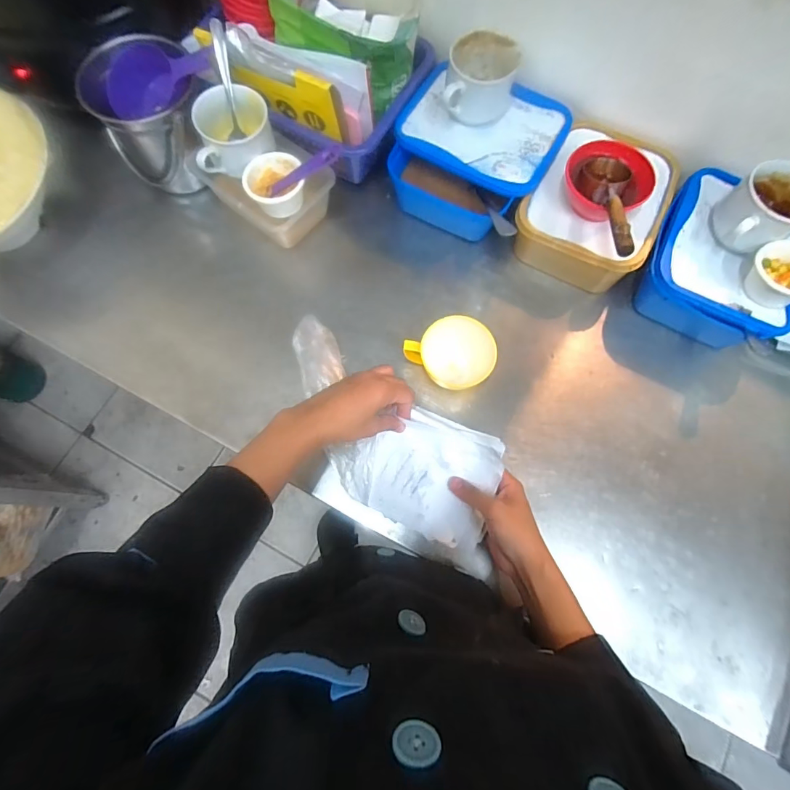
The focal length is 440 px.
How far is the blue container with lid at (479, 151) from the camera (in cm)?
60.1
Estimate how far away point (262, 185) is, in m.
0.523
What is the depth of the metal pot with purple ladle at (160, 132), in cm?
58.6
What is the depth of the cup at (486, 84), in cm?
55.5
